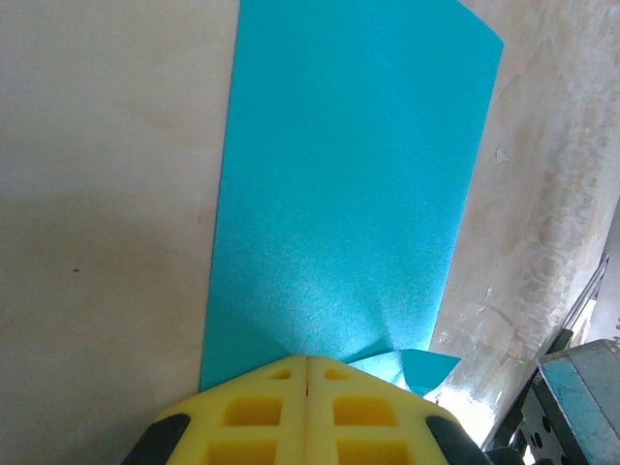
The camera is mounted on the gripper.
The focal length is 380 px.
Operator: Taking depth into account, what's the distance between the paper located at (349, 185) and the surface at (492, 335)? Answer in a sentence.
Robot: Between the paper located at (349, 185) and the surface at (492, 335), the distance is 6.9 in.
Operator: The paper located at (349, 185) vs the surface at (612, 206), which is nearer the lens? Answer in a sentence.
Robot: From the camera's viewpoint, the closer of the paper located at (349, 185) and the surface at (612, 206) is the paper located at (349, 185).
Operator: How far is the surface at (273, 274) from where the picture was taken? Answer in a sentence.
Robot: By my estimate, the surface at (273, 274) is 3.1 in from the camera.
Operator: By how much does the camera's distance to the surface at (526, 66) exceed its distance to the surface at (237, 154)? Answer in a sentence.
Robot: Taking the surface at (237, 154) as the reference, the surface at (526, 66) is farther away by 3.2 in.
